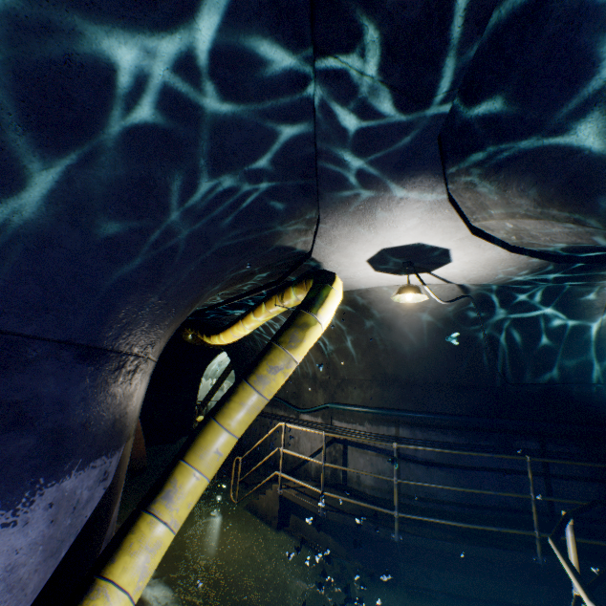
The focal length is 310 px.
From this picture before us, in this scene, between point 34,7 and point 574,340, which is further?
point 574,340

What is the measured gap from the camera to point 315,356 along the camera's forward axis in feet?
25.6

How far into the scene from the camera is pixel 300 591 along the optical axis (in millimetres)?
4683

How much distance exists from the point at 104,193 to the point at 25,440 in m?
1.63

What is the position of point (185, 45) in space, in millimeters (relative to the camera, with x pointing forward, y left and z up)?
(1505, 576, 1269)

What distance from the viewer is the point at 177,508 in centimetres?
261

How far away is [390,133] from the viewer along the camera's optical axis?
209 cm

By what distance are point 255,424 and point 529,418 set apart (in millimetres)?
7353

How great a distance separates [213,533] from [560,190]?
7788mm

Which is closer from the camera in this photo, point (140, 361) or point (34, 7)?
point (34, 7)

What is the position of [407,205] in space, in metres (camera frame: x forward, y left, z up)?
(2.90, -0.99, 0.92)

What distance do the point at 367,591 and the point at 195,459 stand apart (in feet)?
12.5

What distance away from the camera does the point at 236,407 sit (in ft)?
10.1

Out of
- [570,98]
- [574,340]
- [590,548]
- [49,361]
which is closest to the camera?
[570,98]

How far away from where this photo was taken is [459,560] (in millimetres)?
4377

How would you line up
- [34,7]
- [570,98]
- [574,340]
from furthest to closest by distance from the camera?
[574,340], [570,98], [34,7]

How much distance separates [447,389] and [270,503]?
4307 millimetres

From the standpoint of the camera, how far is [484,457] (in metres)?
5.71

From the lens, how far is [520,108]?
185cm

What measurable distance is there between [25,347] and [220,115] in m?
1.86

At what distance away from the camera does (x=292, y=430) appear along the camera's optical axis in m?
8.43

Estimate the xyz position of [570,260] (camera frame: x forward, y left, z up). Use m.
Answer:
(3.91, -3.42, 0.55)

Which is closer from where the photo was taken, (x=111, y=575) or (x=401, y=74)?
(x=401, y=74)
